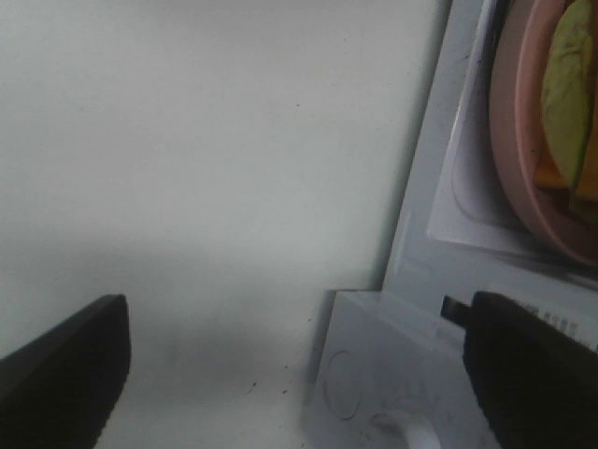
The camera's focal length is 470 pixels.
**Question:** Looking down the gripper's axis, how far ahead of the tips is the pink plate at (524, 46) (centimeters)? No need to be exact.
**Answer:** For the fingertips to be even with the pink plate at (524, 46), the arm must advance 14 cm.

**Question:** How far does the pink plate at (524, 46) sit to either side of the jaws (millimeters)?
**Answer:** In the left-right direction, the pink plate at (524, 46) is displaced from the claw by 114 mm right.

